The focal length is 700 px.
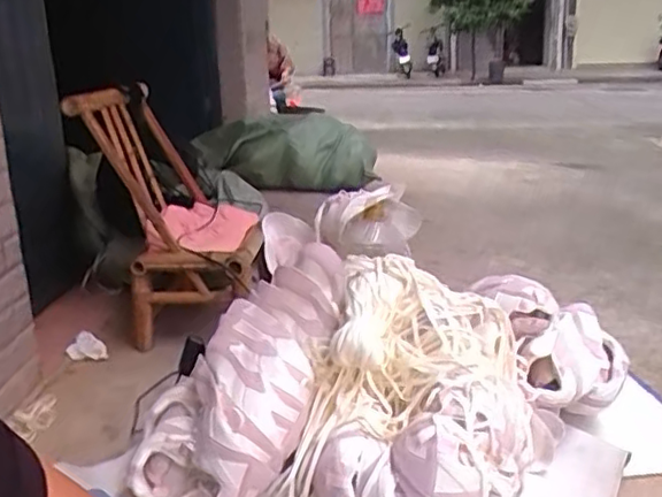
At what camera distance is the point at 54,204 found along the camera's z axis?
1.917m

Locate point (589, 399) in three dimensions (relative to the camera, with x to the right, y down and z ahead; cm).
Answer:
(48.9, 28.6, 131.7)

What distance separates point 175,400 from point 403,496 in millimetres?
416

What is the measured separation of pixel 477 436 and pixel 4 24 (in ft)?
4.907

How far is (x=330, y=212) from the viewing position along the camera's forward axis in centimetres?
169.5

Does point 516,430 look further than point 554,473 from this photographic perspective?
No

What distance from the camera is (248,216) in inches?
71.94

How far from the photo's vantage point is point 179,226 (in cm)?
179.6

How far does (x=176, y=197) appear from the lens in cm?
187.0

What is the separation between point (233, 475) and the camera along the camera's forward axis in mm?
1017

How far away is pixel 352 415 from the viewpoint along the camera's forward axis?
3.641ft

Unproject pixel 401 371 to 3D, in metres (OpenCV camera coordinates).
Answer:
(0.115, 0.200, 1.135)

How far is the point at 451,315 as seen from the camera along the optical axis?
114.7 centimetres

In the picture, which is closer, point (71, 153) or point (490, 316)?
point (490, 316)

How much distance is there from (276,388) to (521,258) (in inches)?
56.23

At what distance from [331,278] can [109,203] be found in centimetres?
90.4

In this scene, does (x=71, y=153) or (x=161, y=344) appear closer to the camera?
(x=161, y=344)

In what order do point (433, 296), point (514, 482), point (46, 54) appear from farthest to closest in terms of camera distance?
point (46, 54), point (433, 296), point (514, 482)

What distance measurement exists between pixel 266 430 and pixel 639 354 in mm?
1088

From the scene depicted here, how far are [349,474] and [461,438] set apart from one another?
172 mm

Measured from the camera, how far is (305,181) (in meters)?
2.977

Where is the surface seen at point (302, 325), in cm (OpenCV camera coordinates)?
(-4.7, 12.9, 117.2)

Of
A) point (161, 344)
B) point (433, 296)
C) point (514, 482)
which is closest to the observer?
point (514, 482)
